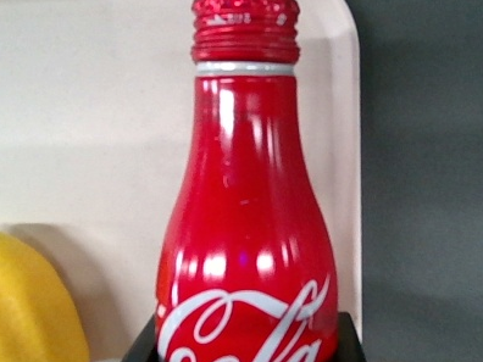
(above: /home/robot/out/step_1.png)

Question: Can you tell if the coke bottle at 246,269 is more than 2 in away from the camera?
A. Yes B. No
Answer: A.

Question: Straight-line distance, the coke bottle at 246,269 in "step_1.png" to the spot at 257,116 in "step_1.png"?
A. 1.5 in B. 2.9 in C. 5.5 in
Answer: A.

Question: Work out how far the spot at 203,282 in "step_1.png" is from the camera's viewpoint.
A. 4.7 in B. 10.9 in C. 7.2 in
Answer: A.

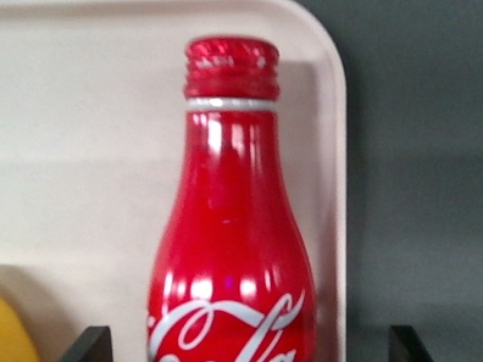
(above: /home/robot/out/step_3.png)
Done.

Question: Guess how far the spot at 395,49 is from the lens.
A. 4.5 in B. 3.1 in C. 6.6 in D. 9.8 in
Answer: C.

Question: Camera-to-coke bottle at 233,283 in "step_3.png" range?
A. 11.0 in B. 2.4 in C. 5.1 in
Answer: C.

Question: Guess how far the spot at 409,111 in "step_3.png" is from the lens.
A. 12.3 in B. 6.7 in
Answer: B.

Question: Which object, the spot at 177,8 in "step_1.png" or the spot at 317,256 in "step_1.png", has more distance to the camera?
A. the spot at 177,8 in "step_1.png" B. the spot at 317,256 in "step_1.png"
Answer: A.

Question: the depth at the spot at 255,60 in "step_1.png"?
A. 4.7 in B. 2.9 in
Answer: A.

